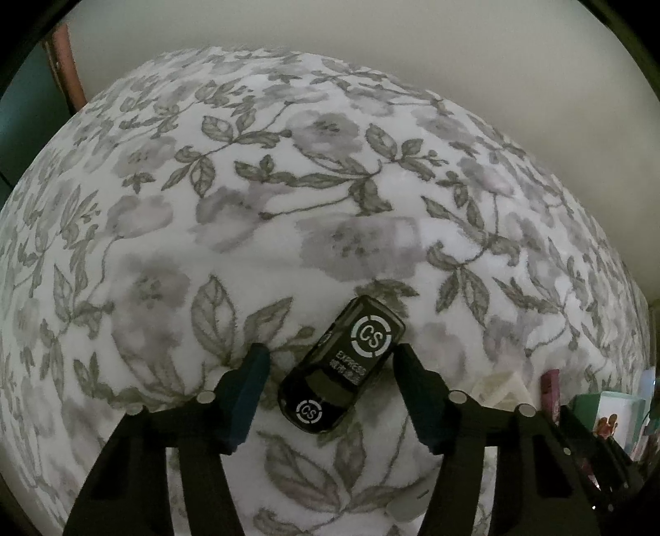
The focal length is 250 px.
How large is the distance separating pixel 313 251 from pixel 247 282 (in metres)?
0.040

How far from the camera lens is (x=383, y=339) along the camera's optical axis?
0.347ft

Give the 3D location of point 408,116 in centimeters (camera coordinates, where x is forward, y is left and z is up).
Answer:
(21.3, -8.2, 17.4)

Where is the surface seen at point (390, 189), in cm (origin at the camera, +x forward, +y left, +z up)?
(16.9, -4.4, 6.7)

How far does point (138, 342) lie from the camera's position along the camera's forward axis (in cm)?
11.2

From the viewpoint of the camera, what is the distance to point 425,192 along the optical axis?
0.172 m

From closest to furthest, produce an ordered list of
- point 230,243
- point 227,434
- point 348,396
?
point 227,434, point 348,396, point 230,243

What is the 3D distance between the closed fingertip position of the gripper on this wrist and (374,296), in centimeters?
3.8

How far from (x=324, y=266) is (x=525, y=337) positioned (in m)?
0.151

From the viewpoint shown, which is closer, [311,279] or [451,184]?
[311,279]

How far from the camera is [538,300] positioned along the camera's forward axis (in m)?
0.150

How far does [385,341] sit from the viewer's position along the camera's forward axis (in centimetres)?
10.6

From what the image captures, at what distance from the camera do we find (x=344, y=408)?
0.102 metres

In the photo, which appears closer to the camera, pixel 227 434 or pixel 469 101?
pixel 227 434

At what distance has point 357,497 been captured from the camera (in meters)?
0.098

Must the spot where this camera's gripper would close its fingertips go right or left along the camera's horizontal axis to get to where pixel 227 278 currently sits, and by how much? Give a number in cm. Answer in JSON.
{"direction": "left", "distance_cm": 5.5}

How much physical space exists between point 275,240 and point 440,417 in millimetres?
114

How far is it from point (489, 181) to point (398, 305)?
0.546 ft

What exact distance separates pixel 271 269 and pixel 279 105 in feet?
0.576

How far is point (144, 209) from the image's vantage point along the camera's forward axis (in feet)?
0.469

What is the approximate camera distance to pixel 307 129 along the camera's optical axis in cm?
18.6

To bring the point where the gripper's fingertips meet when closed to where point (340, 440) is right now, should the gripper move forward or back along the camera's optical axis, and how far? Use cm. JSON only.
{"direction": "back", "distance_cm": 2.0}

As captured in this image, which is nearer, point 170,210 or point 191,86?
point 170,210

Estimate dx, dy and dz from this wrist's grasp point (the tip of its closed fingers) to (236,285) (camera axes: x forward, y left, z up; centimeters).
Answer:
(0.0, 4.9, 3.3)

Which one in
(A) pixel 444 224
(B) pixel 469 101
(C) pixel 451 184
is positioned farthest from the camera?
(B) pixel 469 101

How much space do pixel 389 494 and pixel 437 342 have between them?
0.306 ft

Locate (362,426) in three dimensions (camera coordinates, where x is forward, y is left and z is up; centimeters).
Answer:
(11.4, -1.7, -7.3)
